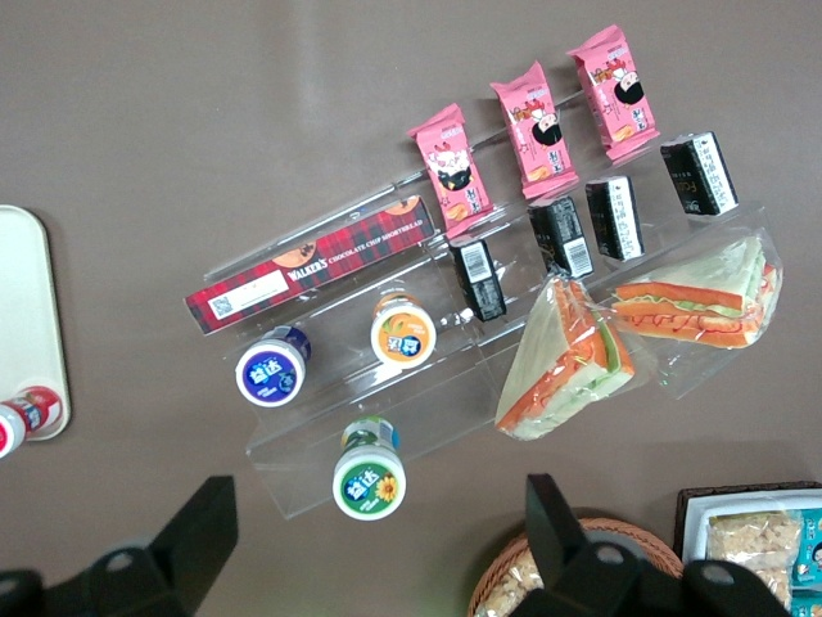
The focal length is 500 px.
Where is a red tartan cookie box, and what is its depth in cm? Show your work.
Location: (378, 237)
Edges: (194, 317), (428, 214)
Span in the image = √((428 - 194)² + (317 - 214)²) = 256 px
True span ≈ 23.7 cm
Distance from the camera = focal length × true span / span in the image = 500 × 23.7 / 256 = 46.3 cm
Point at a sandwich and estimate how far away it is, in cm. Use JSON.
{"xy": [572, 360], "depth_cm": 35.1}
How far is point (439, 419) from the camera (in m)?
0.60
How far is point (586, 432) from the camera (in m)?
0.63
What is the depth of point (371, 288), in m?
0.55
